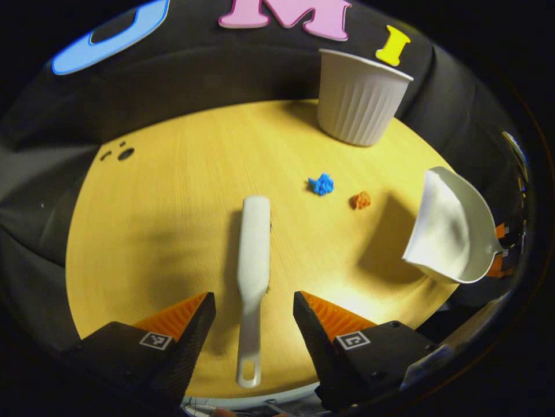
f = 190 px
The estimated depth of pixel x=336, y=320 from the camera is 9.0 centimetres.
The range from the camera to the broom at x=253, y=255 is 15.9 centimetres.
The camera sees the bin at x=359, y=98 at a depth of 24.7 centimetres.
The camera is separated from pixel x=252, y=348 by 10.6 centimetres.
